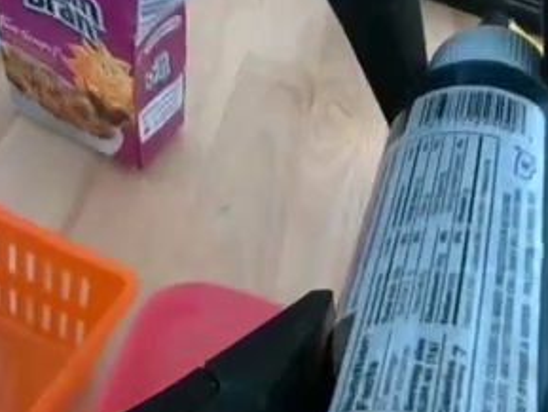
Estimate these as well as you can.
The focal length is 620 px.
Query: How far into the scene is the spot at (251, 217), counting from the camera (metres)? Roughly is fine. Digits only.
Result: 0.32
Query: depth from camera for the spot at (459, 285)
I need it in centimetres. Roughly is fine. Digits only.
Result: 7
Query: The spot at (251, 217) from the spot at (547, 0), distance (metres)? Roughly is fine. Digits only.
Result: 0.23
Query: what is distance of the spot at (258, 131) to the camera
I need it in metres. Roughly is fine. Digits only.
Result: 0.36
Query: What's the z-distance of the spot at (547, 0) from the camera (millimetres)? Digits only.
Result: 98
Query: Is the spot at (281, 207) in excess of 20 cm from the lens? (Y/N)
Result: Y
